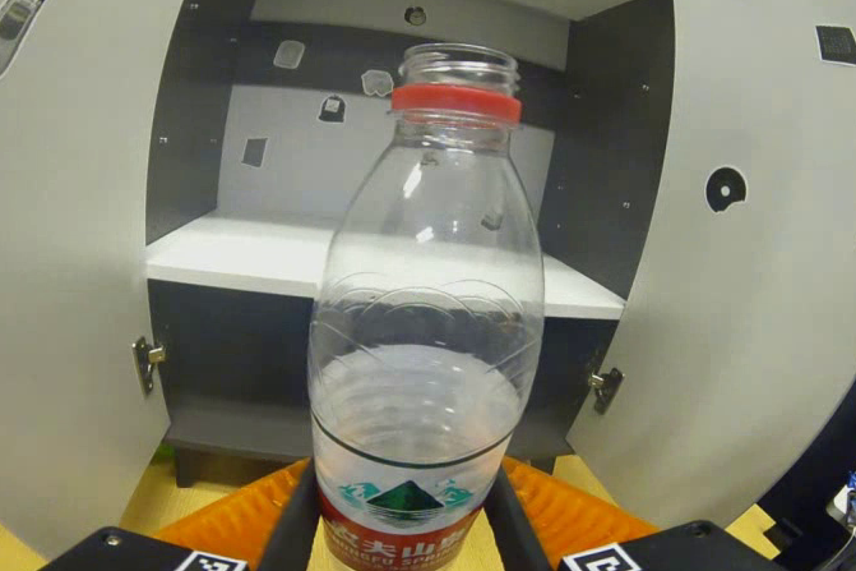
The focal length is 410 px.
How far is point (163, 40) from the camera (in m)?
0.234
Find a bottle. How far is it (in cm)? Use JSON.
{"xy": [424, 340], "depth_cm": 8.6}
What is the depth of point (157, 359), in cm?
30.3
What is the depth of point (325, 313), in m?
0.096
